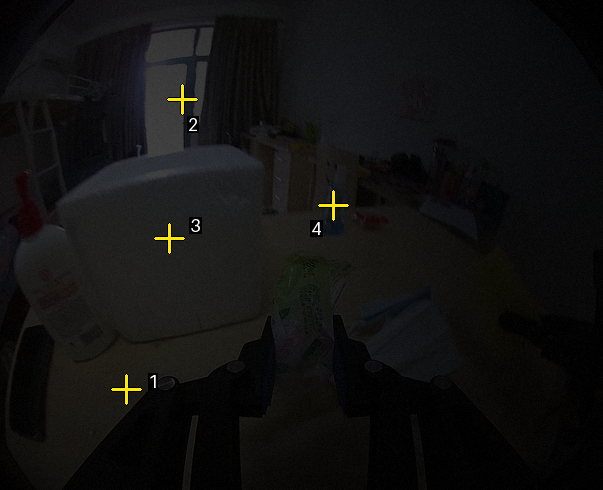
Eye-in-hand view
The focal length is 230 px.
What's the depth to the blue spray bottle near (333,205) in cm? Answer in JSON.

{"value_cm": 40.6}

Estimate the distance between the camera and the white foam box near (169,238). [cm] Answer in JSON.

{"value_cm": 15.5}

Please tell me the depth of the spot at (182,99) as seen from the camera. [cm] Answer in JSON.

{"value_cm": 245.1}

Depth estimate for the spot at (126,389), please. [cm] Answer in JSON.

{"value_cm": 14.6}

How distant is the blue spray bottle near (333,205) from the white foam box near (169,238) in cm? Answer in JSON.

{"value_cm": 30.8}

